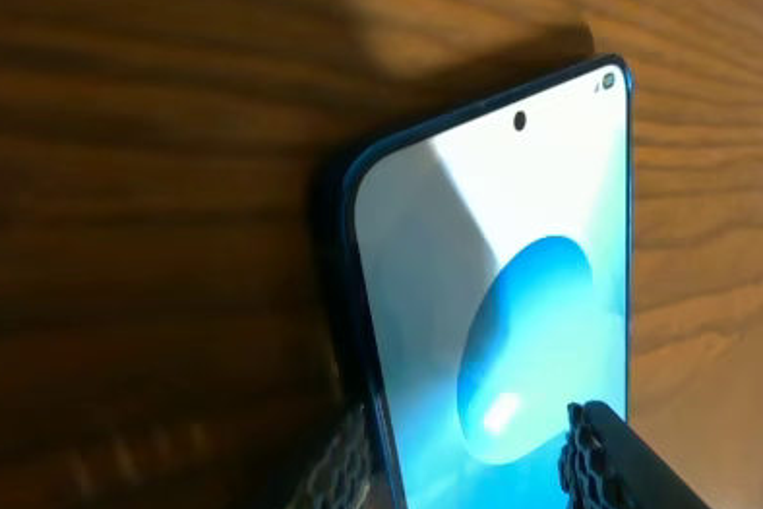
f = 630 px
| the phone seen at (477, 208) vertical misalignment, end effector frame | Up by 3 cm. |
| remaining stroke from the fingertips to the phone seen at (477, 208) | 2 cm. |
